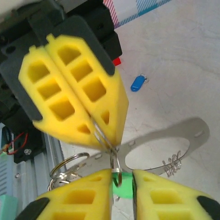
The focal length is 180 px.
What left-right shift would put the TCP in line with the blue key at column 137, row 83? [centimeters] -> right 3.8
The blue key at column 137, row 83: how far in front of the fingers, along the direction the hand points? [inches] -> 13.2
